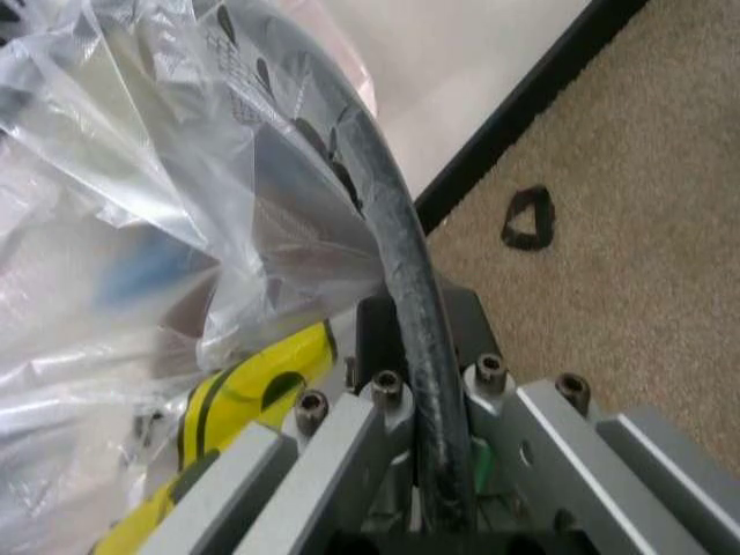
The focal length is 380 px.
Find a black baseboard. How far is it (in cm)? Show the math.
Location: (504, 132)
Edges: (511, 92), (535, 115)
Size in pixels = √((535 - 511)² + (115 - 92)²) = 33 px
Real size ≈ 4.2 cm
Depth = focal length × real size / size in pixels = 380 × 4.2 / 33 = 48.4 cm
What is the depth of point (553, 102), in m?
0.46
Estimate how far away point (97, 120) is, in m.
0.14
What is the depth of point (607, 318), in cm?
36.1
